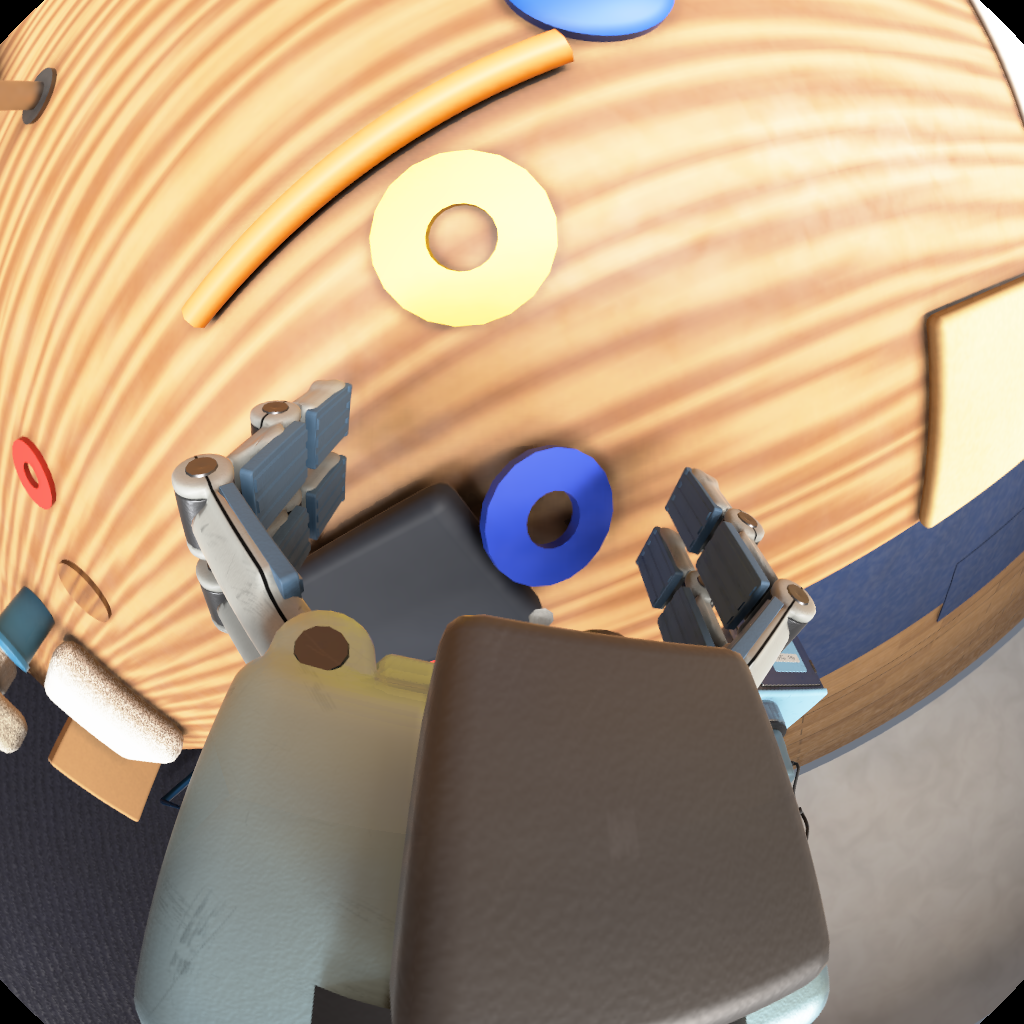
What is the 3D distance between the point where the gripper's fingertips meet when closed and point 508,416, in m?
0.035

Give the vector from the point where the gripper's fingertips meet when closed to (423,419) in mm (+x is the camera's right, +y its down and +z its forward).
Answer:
(-37, -28, 22)

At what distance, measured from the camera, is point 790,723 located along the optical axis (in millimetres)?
661

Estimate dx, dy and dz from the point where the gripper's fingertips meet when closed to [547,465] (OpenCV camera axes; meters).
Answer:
(0.015, -0.007, 0.016)

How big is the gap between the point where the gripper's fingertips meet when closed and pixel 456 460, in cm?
4.2

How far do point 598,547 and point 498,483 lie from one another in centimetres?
6.1

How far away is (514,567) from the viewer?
0.570 feet

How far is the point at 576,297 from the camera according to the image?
0.142m

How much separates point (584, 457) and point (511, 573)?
5.7cm

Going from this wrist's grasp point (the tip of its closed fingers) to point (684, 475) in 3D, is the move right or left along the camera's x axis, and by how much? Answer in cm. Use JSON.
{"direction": "right", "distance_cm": 6.3}

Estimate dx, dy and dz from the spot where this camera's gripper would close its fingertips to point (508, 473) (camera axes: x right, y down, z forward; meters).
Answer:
(-0.001, -0.003, 0.010)

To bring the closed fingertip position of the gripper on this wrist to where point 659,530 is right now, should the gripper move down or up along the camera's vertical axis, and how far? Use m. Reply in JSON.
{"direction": "down", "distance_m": 0.019}

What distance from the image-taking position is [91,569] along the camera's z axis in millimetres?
240

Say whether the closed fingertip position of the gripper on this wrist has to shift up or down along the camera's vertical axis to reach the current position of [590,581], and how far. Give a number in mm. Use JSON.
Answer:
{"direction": "down", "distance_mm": 49}

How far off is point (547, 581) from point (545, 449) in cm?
5.9

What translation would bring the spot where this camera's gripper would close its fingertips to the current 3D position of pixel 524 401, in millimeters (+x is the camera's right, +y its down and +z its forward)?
(6, -34, 17)

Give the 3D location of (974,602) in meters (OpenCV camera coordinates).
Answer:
(3.048, 0.596, 1.476)

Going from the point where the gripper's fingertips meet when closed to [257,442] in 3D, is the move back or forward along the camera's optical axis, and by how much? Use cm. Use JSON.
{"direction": "back", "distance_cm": 6.3}

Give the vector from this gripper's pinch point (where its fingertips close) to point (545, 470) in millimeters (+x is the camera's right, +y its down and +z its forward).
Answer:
(14, -5, 17)

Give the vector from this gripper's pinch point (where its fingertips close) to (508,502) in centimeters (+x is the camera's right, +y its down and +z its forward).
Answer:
(-0.1, 0.8, 1.4)
